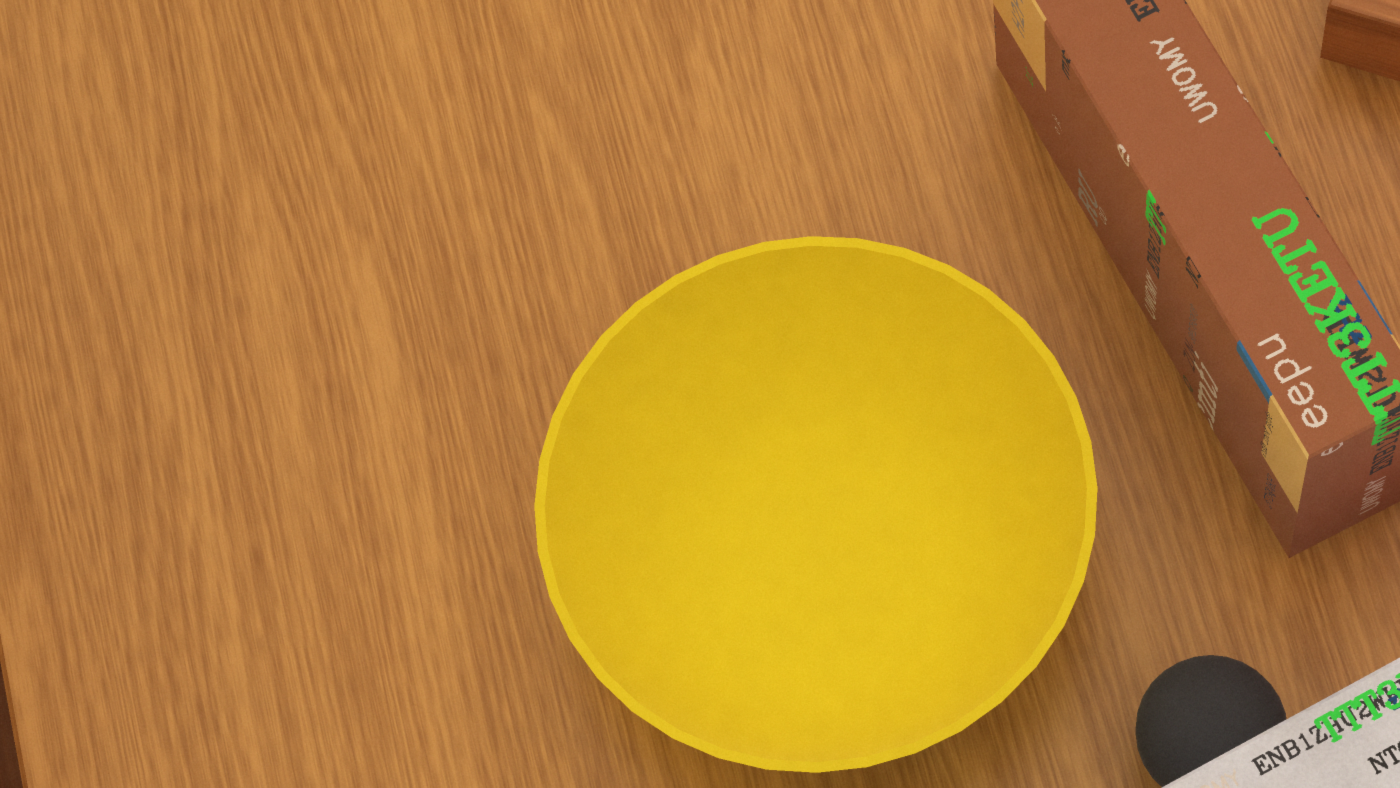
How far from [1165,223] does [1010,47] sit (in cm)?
11.0

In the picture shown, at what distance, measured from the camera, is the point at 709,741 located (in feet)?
3.160

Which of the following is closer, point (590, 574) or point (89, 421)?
point (590, 574)

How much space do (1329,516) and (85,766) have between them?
1.232ft

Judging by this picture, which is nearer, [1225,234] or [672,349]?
[1225,234]

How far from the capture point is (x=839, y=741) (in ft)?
3.208

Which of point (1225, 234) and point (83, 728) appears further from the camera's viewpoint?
point (83, 728)

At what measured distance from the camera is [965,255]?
105.4 centimetres

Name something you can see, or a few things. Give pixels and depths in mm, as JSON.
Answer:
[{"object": "bowl", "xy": [815, 504], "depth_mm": 1028}]

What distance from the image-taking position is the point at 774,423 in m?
1.037

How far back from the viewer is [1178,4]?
3.199 feet

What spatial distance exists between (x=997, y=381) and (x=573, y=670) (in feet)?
0.500

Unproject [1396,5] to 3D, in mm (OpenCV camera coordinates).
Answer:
(209, -116, 1028)

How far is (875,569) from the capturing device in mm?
1019

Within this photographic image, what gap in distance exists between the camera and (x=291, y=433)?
105.7 cm

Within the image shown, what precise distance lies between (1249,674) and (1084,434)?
82 millimetres

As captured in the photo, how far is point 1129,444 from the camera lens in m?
1.028

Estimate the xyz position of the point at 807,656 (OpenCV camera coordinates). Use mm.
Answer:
(32, 77, 1012)
